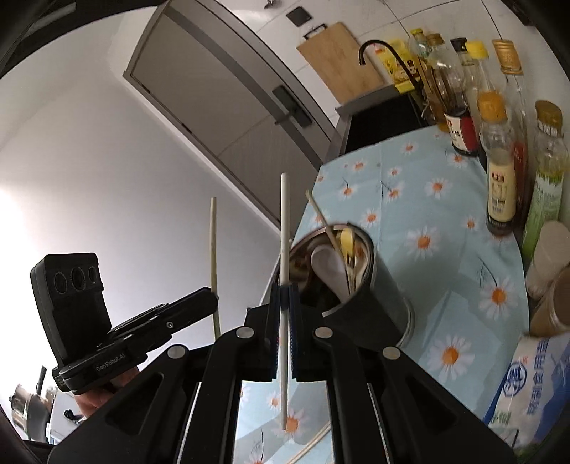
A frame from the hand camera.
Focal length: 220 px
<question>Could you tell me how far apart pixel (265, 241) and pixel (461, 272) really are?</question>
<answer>172.0 cm</answer>
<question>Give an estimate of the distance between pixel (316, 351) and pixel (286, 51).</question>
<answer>115.6 cm</answer>
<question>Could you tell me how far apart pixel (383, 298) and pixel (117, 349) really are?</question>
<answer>20.5 cm</answer>
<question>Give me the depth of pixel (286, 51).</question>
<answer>76.6 cm</answer>
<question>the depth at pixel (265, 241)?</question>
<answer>189.9 cm</answer>
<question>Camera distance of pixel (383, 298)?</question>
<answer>17.1 cm</answer>
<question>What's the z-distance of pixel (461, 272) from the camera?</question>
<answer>22.4 cm</answer>
